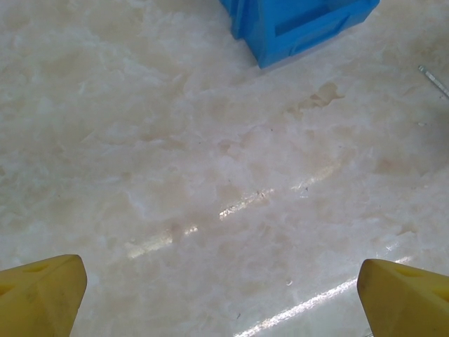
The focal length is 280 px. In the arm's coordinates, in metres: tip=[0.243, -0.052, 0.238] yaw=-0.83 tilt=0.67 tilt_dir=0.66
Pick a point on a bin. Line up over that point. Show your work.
Bin: pixel (295, 21)
Spot straight below the gripper: (208, 241)
Error right in the image: about 0.112 m
Error up in the image: about 0.287 m
Image right, in the arm's axes = (cos(yaw), sin(yaw)) = (cos(-0.83), sin(-0.83)) = (0.675, -0.738)
Image up, in the arm's axes = (-sin(yaw), cos(yaw)) = (0.738, 0.675)
Move = error right * image right + error up * image up = 0.112 * (0.675, -0.738) + 0.287 * (0.738, 0.675) = (0.287, 0.111) m
New position = tip + move = (0.243, -0.052) + (0.287, 0.111) = (0.530, 0.059) m
Distance to move = sqrt(0.287^2 + 0.111^2) = 0.308 m
Lined up before moving (within 0.02 m)? 0.308 >= 0.02, so no
